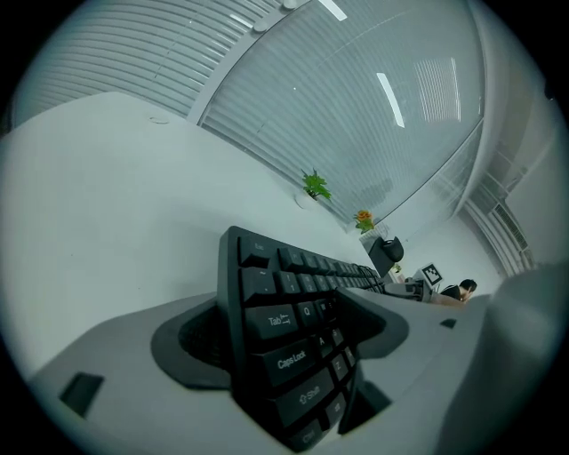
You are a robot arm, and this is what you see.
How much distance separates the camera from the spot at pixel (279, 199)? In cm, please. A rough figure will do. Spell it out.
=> thirty-three centimetres
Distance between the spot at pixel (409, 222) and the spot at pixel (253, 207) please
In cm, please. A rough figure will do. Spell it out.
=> one hundred thirty-four centimetres
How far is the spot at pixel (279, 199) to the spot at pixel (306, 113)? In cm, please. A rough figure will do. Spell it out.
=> twenty-seven centimetres
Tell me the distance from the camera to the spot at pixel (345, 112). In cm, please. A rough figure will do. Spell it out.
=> thirty-three centimetres
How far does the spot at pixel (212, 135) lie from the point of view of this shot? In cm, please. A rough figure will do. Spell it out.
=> twenty-nine centimetres
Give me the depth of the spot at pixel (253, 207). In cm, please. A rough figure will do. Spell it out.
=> twenty-four centimetres
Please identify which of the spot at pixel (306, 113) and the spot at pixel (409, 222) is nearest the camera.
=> the spot at pixel (306, 113)
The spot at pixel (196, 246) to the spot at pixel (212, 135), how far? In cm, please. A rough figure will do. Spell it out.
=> thirty-three centimetres
